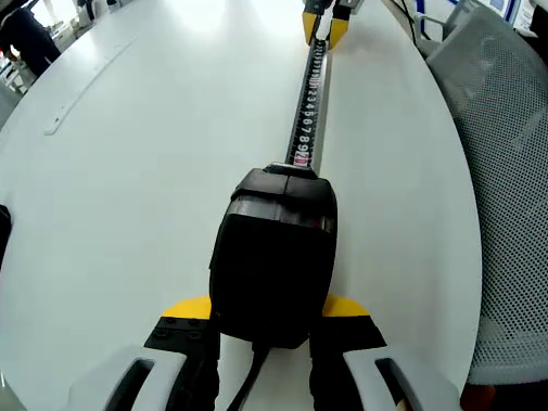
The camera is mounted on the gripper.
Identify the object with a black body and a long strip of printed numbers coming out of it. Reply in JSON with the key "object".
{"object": "tape measure"}
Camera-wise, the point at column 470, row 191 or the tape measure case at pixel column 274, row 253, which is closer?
The tape measure case at pixel column 274, row 253, it seems.
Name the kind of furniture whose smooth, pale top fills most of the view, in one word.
Table
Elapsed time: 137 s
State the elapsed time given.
137 s
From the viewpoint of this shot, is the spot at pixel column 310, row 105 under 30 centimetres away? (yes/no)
Yes
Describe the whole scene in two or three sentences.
A gripper with yellow and black fingers holds a black tape measure over a white table with a curved edge, and its numbered strip is pulled out toward another yellow and black gripper at the top. A grey mesh chair back is on the right, and a thin pale strip lies on the table at the left. Cables and other items are partly visible in the background.
